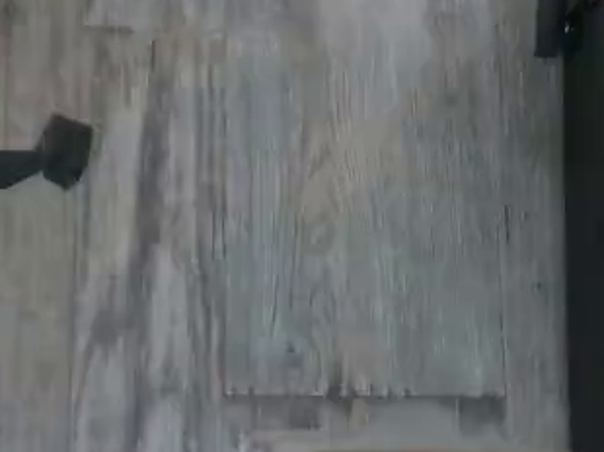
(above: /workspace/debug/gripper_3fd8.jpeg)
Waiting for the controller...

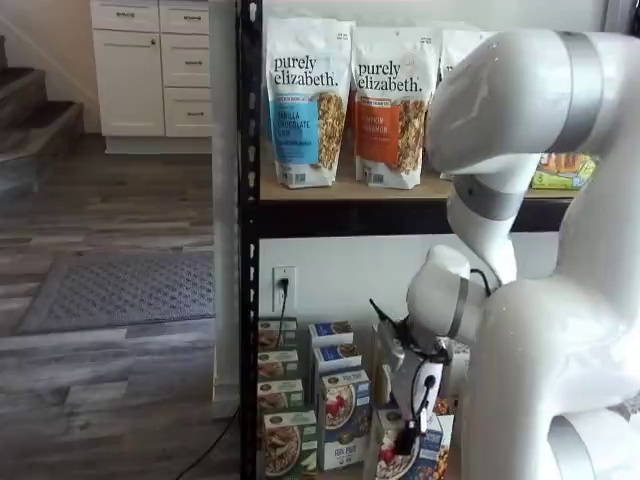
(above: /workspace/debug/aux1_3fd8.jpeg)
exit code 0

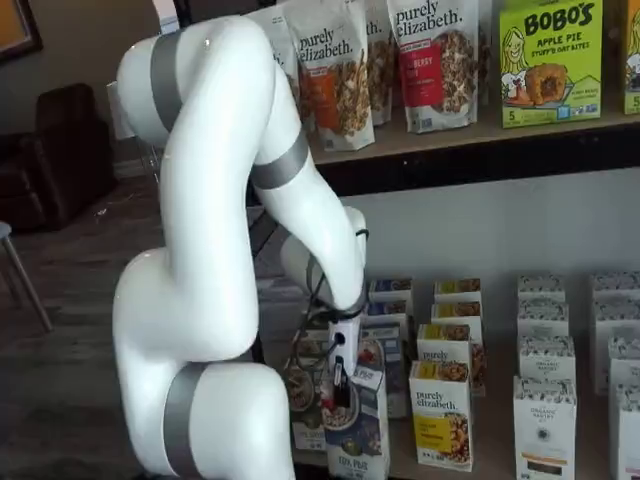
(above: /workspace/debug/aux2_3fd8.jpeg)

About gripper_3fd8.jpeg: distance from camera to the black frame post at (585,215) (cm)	54.0
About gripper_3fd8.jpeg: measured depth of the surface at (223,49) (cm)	58.0
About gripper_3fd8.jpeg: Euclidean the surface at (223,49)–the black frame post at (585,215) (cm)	19.0
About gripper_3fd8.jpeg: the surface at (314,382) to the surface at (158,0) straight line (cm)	20.2
